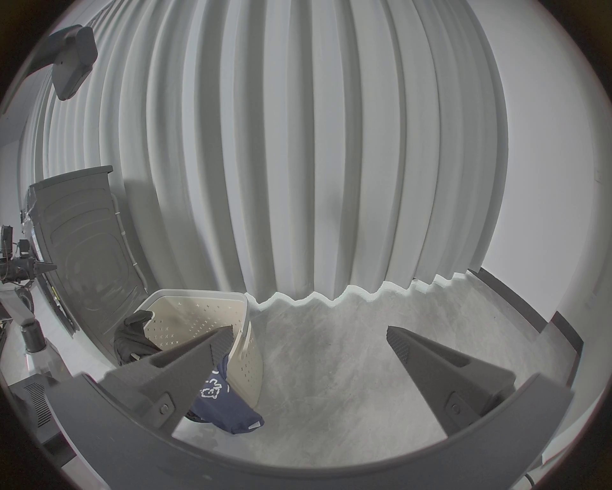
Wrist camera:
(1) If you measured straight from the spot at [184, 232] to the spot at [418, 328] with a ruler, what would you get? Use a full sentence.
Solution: The segment joining the spot at [184, 232] and the spot at [418, 328] has a length of 49.5 inches.
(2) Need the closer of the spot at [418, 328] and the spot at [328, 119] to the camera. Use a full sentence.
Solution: Of the two, the spot at [418, 328] and the spot at [328, 119], the one nearest the camera is the spot at [328, 119].
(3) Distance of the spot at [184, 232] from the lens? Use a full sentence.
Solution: In this image, the depth of the spot at [184, 232] is roughly 28.2 inches.
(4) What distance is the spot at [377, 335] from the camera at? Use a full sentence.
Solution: The estimated depth of the spot at [377, 335] from the camera is 26.7 inches.
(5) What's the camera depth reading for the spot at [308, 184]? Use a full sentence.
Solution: The spot at [308, 184] has a depth from the camera of 26.9 inches.
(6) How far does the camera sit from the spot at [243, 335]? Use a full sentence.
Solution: The z-distance from the camera to the spot at [243, 335] is 13.5 inches.
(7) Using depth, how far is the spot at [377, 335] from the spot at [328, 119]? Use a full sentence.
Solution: The estimated distance from the spot at [328, 119] to the spot at [377, 335] is 37.7 inches.
